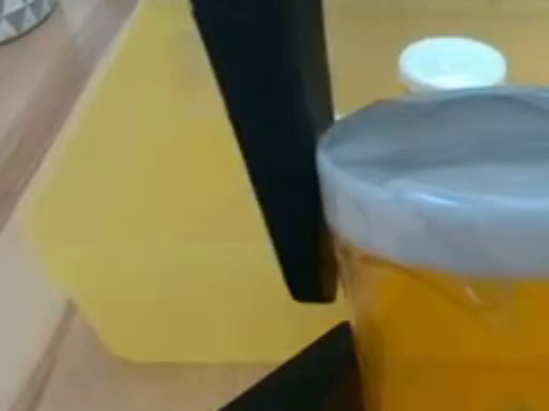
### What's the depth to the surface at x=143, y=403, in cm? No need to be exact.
about 27 centimeters

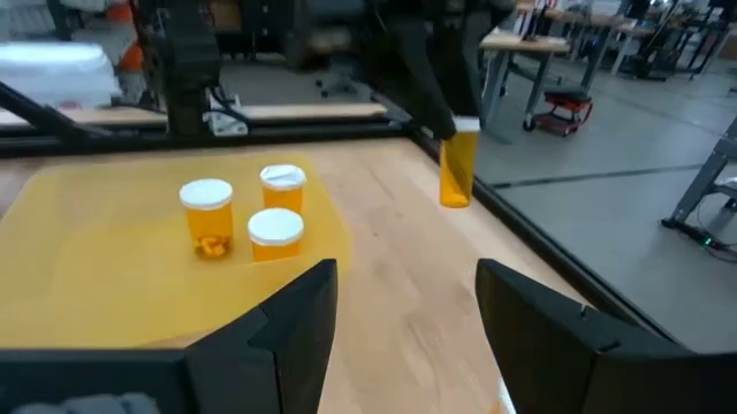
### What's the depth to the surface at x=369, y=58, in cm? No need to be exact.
about 23 centimeters

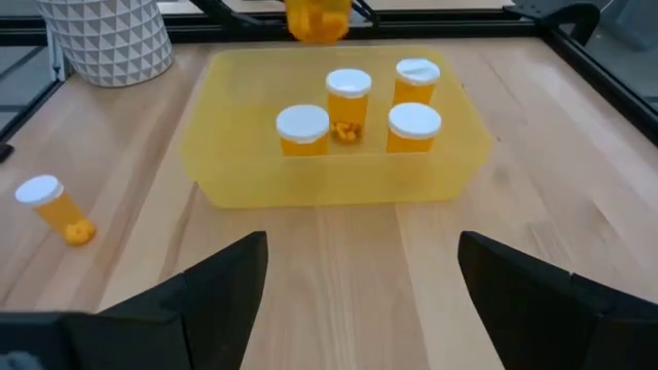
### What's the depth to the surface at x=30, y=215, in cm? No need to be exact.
about 30 centimeters

